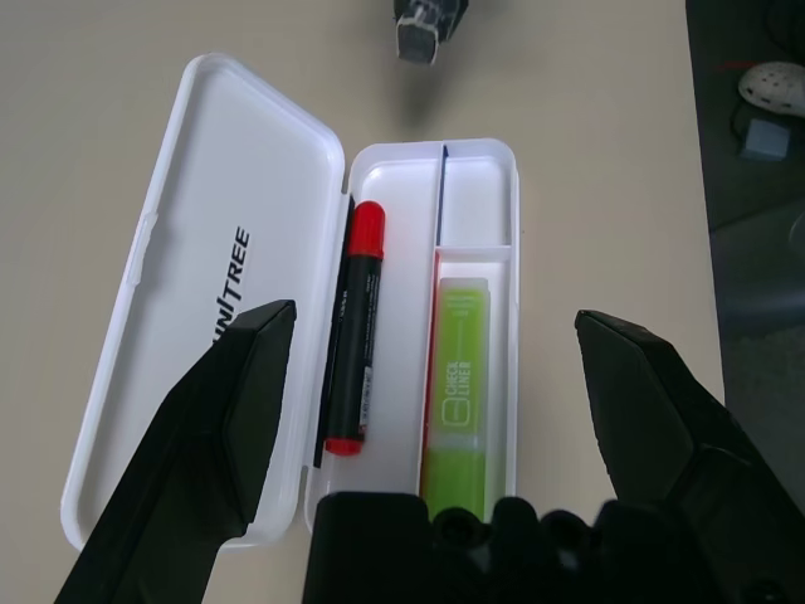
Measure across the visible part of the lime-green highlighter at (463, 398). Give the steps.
Real size: about 2.4 cm
Edge pixels: (429, 397), (486, 399)
Apparent size = sqrt((486 - 429)^2 + (399 - 397)^2) = 57 px
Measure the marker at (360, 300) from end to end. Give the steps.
Real size: about 12.6 cm
Edge pixels: (343, 456), (371, 202)
Apparent size = sqrt((371 - 343)^2 + (456 - 202)^2) = 256 px
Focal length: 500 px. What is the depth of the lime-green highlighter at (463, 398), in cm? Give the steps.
Distance = focal length * real size / apparent size = 500 * 2.4 / 57 = 21.1 cm
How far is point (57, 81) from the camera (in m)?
0.36
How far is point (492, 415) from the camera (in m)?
0.22
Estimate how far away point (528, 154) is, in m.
0.26
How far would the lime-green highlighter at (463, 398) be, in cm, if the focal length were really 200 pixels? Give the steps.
Distance = focal length * real size / apparent size = 200 * 2.4 / 57 = 8.4 cm
